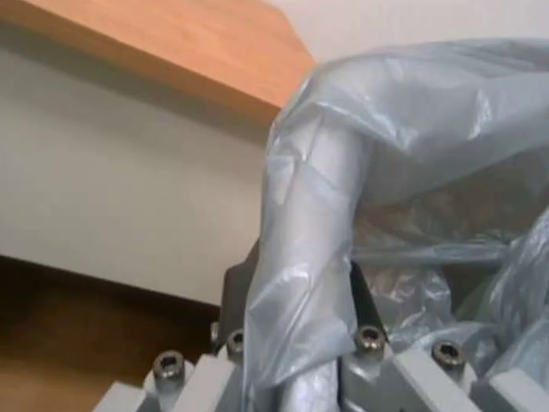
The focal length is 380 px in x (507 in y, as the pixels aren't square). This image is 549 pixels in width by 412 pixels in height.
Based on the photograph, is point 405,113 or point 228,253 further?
point 228,253

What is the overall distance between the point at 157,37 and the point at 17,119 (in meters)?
0.109

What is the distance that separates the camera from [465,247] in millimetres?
174

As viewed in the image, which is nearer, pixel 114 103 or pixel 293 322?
pixel 293 322

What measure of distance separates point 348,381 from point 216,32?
291 mm

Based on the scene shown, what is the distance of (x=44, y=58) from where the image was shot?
0.249 metres

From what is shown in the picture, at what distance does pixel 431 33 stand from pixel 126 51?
54.8 cm

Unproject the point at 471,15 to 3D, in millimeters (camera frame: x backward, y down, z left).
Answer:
(-637, -232, -320)

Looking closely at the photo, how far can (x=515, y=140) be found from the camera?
142mm

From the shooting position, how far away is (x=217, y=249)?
340 millimetres

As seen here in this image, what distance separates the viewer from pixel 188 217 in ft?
1.052

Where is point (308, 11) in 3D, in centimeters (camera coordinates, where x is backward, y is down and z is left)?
(-58.3, -22.0, -5.0)

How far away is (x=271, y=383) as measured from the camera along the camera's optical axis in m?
0.099

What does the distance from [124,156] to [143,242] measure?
64mm

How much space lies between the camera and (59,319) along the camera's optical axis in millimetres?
509

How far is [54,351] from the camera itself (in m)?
0.479

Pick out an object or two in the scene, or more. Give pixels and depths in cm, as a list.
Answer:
- nightstand [141, 26]: 27.2 cm
- garbage bag [429, 146]: 13.8 cm

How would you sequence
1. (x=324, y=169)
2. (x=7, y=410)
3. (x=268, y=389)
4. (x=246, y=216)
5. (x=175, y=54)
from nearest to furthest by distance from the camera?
1. (x=268, y=389)
2. (x=324, y=169)
3. (x=175, y=54)
4. (x=246, y=216)
5. (x=7, y=410)
